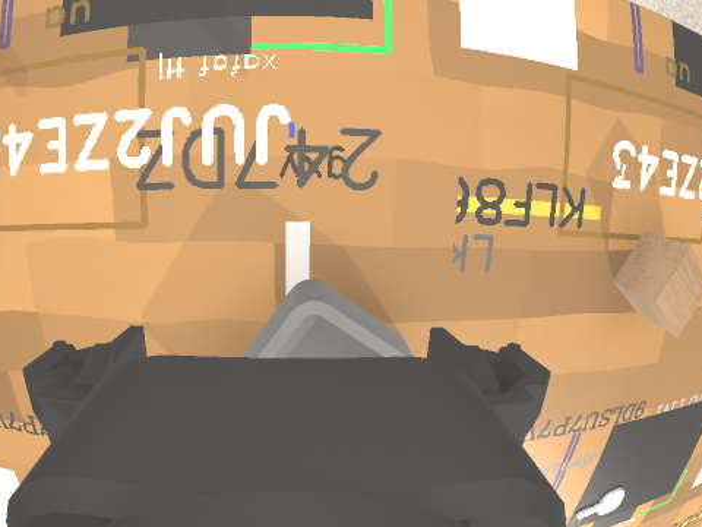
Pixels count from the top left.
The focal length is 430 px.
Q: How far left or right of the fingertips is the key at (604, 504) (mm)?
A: Just about 279 millimetres right.
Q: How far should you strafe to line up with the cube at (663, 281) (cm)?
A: For the cube at (663, 281): 21 centimetres right.
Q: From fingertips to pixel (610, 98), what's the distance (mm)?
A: Close to 223 millimetres.
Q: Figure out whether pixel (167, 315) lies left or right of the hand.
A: left
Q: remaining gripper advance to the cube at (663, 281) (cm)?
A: Close to 3 centimetres.
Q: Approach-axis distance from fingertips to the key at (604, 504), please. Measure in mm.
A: Approx. 68 millimetres.
